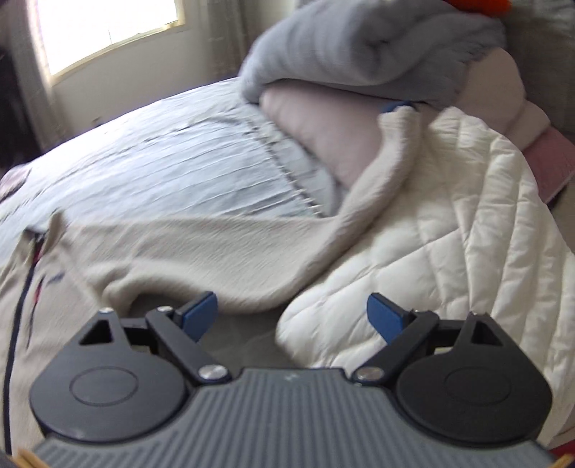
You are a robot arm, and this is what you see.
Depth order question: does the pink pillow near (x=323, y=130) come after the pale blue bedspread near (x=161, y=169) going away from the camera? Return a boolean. False
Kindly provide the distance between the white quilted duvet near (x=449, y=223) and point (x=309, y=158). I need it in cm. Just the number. 37.5
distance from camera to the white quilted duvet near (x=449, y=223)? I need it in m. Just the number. 0.163
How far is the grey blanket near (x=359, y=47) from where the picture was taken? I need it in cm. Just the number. 25.7
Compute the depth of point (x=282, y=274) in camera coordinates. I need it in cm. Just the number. 31.3
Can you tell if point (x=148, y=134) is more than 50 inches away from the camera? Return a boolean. False
